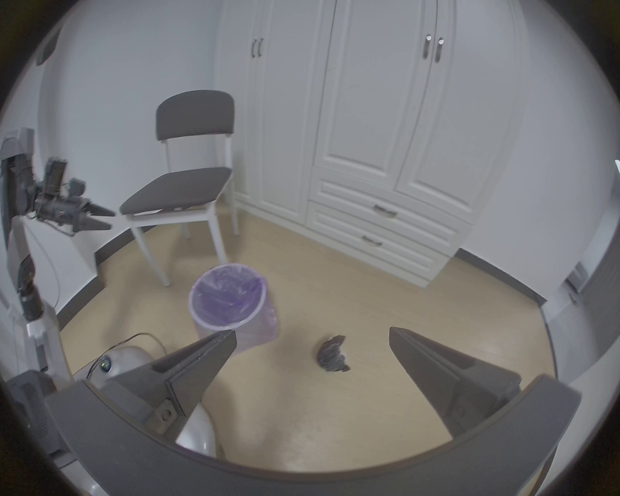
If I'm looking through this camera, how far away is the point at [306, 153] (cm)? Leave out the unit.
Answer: 75.2
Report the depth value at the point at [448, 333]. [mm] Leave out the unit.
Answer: 635
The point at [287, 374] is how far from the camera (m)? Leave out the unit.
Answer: 0.490
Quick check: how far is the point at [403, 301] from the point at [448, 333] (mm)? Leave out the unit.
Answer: 296
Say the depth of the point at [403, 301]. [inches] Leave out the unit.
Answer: 30.4
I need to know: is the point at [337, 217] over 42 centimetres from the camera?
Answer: Yes.
